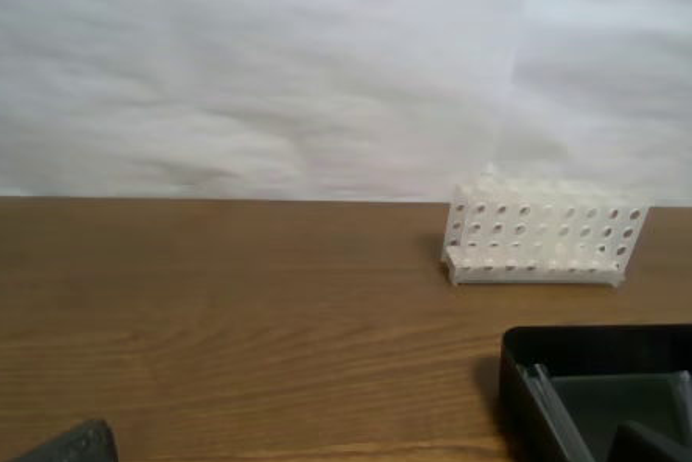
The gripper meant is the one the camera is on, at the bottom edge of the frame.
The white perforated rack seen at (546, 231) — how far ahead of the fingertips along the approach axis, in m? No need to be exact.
0.38 m along the approach axis.

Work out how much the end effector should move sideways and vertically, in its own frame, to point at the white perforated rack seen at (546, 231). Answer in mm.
Move the gripper 170 mm right and 110 mm down.

